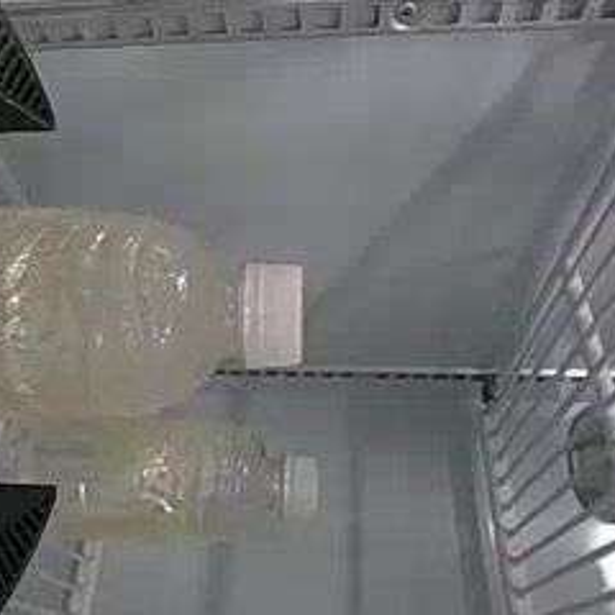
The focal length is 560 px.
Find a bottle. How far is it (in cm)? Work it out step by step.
Pixel: (1, 313)
Endpoints: (52, 211), (52, 416)
Apparent size = 416 - 211 = 205 px
Real size: about 5.7 cm
Depth = focal length * real size / apparent size = 560 * 5.7 / 205 = 15.6 cm
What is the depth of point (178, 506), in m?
0.249
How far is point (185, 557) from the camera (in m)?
0.402
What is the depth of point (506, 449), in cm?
36.9
